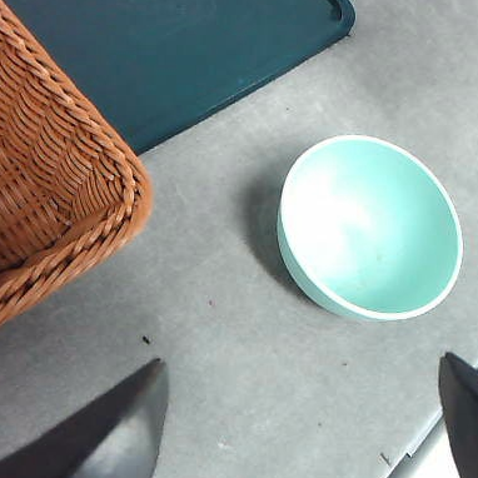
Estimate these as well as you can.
Question: Where's the dark teal plate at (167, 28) relative to you, gripper frame, all three ways?
a) left 10.0 cm, then down 6.8 cm, then forward 32.5 cm
b) right 10.0 cm, then up 6.8 cm, then forward 32.5 cm
c) right 10.0 cm, then down 6.8 cm, then forward 32.5 cm
d) left 10.0 cm, then up 6.8 cm, then forward 32.5 cm
Answer: d

Question: For the wicker basket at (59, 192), what's the left/right correction for the gripper?
a) left 13.9 cm
b) right 13.9 cm
Answer: a

Question: How far ahead along the tool axis is the wicker basket from the TCP?
a) 11.8 cm
b) 20.2 cm
c) 59.0 cm
d) 34.5 cm
Answer: b

